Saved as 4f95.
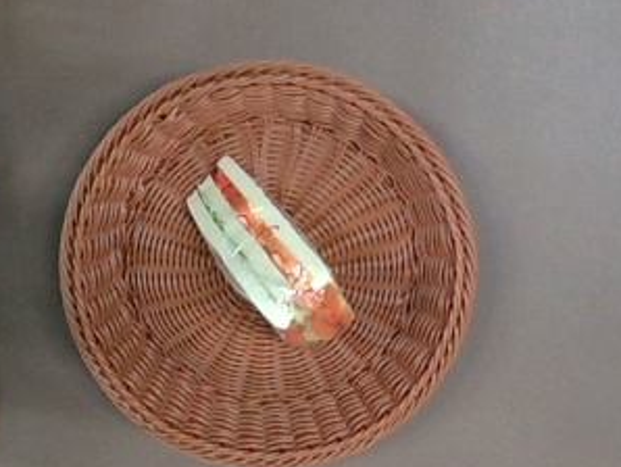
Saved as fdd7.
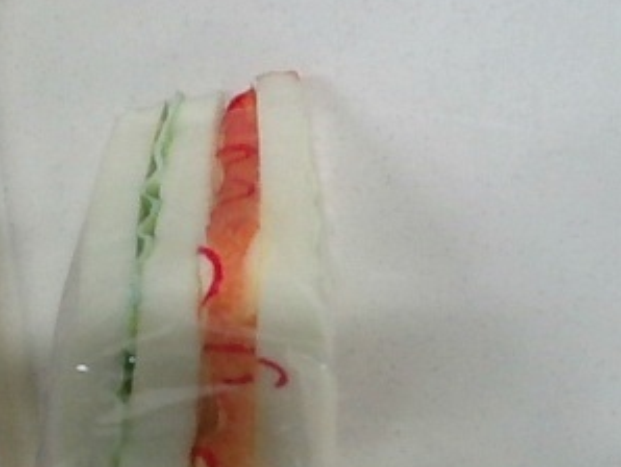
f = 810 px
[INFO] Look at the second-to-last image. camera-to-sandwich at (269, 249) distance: 51.6 centimetres
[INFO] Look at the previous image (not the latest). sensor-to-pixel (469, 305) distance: 57.0 centimetres
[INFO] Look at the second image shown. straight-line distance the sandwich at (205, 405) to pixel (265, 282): 2.5 centimetres
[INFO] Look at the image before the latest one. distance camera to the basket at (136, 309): 60.9 centimetres
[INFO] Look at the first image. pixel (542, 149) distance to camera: 60.0 centimetres
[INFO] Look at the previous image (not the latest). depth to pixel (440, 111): 59.7 centimetres
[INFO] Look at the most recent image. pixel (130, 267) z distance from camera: 15.3 centimetres
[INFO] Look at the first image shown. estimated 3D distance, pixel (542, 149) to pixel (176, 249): 28.0 centimetres
